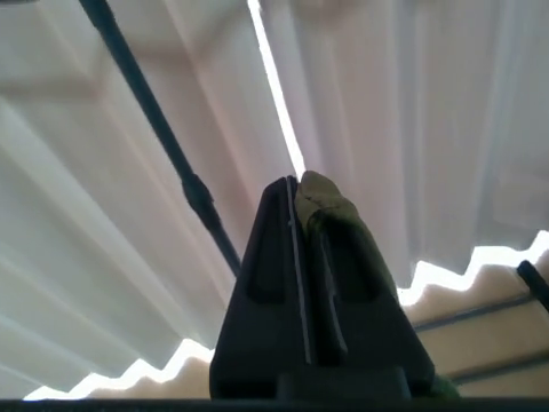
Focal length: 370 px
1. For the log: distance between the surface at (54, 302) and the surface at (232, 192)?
21.6 inches
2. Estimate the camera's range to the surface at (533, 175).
35.2 inches
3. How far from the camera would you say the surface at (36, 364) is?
43.8 inches
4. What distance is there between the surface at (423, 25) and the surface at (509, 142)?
14.4 inches
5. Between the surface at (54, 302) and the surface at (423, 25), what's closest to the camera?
the surface at (423, 25)
